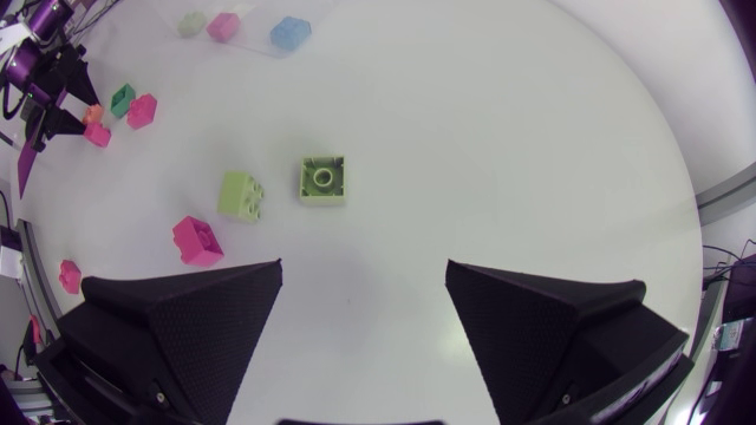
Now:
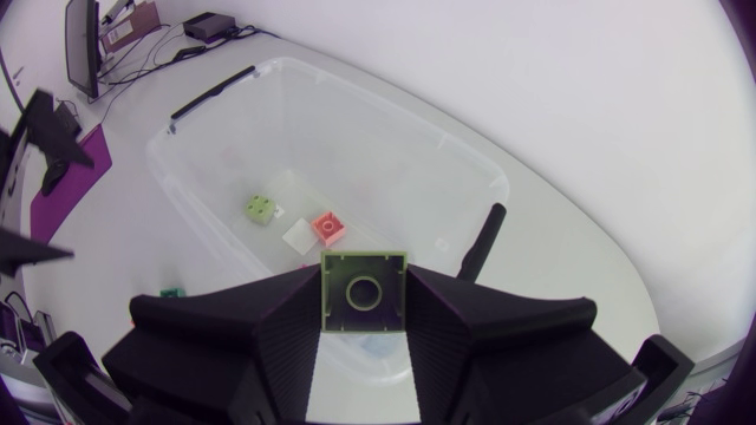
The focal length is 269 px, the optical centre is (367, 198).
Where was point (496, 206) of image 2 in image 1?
out of view
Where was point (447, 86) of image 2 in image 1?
out of view
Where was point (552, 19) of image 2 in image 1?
out of view
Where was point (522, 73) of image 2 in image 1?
out of view
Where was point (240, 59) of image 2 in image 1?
out of view
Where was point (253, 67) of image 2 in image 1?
out of view
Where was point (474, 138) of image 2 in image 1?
out of view
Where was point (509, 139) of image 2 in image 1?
out of view
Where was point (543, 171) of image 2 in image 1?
out of view
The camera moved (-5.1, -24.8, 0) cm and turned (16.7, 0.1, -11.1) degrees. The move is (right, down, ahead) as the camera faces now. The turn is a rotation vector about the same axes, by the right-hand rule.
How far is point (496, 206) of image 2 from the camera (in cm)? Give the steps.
Match in image 1: out of view, so can't triangulate
Depth: about 17.6 cm
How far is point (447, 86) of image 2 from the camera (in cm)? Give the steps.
Match in image 1: out of view, so can't triangulate
Depth: about 48.6 cm
